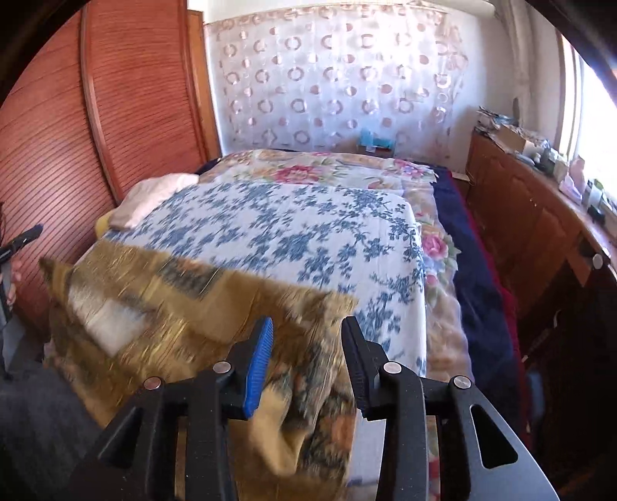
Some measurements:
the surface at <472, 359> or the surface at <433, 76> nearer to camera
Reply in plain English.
The surface at <472, 359> is nearer the lens.
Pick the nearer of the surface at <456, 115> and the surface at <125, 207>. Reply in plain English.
Closer: the surface at <125, 207>
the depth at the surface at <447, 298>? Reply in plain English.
It's 0.60 meters away.
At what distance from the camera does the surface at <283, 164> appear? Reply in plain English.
Somewhere near 1.33 meters.
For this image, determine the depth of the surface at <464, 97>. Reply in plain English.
It's roughly 1.35 meters from the lens.
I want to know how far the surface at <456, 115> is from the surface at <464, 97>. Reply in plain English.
My estimate is 0.20 meters.
